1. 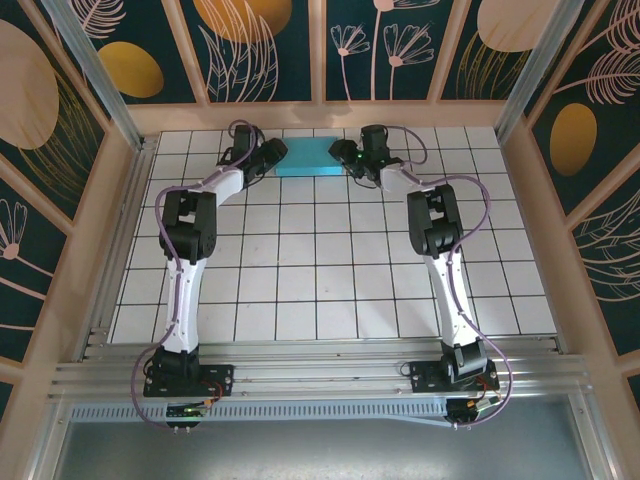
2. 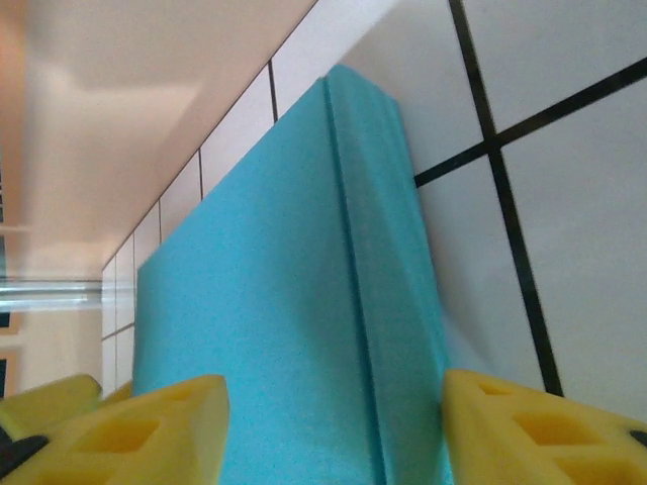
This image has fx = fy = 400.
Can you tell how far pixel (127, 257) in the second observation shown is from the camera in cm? 45
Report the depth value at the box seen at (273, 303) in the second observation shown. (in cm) 13
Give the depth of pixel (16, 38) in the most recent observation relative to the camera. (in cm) 17
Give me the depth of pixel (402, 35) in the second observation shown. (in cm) 13
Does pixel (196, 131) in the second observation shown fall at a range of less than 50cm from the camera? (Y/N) Y
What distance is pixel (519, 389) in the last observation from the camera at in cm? 8
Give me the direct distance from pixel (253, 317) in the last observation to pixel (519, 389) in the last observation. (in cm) 9
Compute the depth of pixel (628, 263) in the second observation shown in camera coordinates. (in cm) 8
